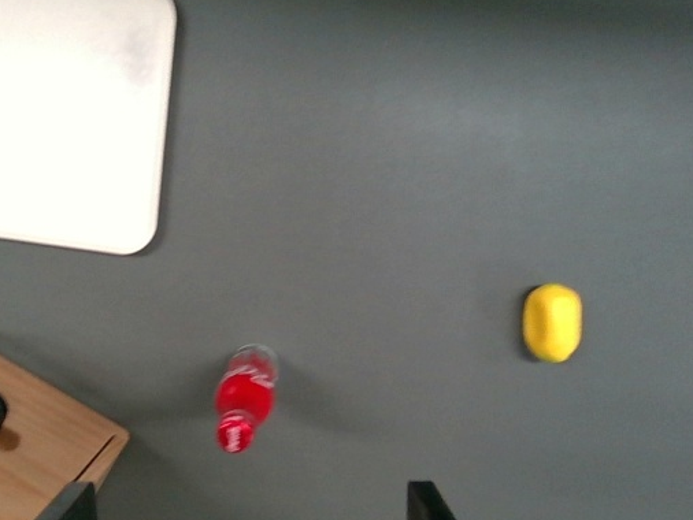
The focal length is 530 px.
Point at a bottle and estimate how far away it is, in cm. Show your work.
Location: (241, 400)
Opposite edges: (215, 396), (275, 403)
Span in pixels = sqrt((275 - 215)**2 + (403 - 396)**2) = 60 px
Real span ~ 5.5 cm
Distance = focal length * real span / span in pixels = 530 * 5.5 / 60 = 48.6 cm
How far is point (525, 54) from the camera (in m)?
0.522
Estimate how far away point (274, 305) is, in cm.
57.2
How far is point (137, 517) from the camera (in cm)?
62.2
